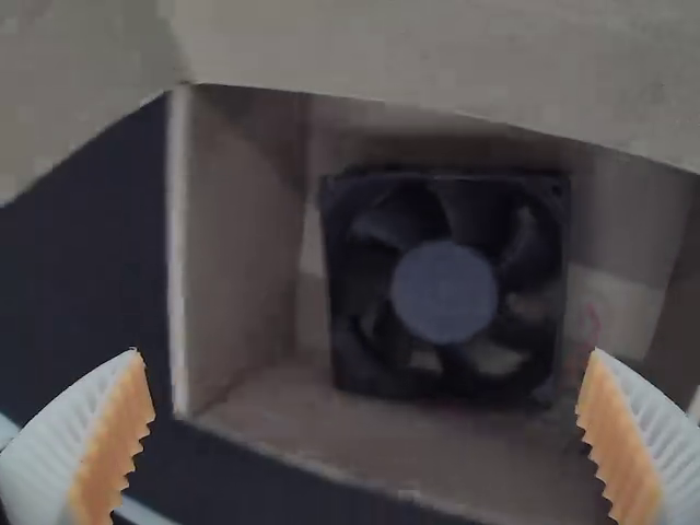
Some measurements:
Give me the depth of the surface at column 592, row 333. No need to be exact.
About 237 millimetres
Give me the depth of the surface at column 176, row 281. No need to be exact.
About 199 millimetres
Is the surface at column 576, row 385 located more distant from the camera compared to the surface at column 562, row 228? Write 1 for yes and 0 for no.
1
Depth of the surface at column 536, row 442 from the viewer? No need to be exact.
About 226 millimetres
Distance from the surface at column 576, row 385 to the surface at column 536, row 442? No need to be exact.
About 35 millimetres
what is distance of the surface at column 68, row 248 to the camera
No need to be exact.
About 342 millimetres
